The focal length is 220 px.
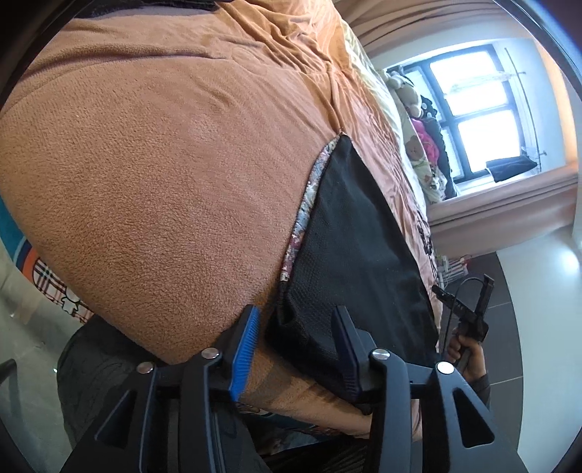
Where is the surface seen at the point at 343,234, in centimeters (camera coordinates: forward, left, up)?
(21.2, -5.1, 1.7)

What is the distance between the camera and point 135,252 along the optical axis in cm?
7.4

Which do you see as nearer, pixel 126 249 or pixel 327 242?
pixel 126 249

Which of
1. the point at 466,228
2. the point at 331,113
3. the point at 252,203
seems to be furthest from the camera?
the point at 466,228

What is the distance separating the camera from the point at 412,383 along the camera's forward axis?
0.061 metres

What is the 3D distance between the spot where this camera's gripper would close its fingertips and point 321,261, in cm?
5.5

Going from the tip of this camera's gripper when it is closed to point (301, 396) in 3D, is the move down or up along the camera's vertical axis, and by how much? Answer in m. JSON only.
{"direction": "down", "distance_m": 0.063}

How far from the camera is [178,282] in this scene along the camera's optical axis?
8.7 cm

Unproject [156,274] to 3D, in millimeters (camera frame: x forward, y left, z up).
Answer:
(80, 56, -9)

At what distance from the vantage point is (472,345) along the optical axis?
0.933 feet

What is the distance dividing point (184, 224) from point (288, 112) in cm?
18.8

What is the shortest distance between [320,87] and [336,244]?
13.76 inches

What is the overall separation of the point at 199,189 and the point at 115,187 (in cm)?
4.5

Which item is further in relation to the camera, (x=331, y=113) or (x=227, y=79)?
(x=331, y=113)

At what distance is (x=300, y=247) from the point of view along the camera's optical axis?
0.162 meters

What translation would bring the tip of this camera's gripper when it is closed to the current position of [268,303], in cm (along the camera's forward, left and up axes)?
(-0.4, 1.3, 0.5)

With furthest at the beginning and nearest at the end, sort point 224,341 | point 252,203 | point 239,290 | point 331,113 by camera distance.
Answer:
1. point 331,113
2. point 252,203
3. point 239,290
4. point 224,341

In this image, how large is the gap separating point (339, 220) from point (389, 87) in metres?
1.585

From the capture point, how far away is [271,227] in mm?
145

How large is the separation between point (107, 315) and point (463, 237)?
87.92 inches

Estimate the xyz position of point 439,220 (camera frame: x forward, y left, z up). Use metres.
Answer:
(1.594, -1.254, 0.265)

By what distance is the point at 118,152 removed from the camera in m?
0.071

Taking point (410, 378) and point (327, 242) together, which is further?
point (327, 242)

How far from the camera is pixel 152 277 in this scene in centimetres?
7.8

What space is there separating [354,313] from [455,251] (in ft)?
7.005

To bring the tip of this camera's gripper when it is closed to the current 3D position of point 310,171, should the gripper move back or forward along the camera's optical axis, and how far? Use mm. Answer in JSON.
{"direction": "forward", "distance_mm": 82}

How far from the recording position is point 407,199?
0.726 m
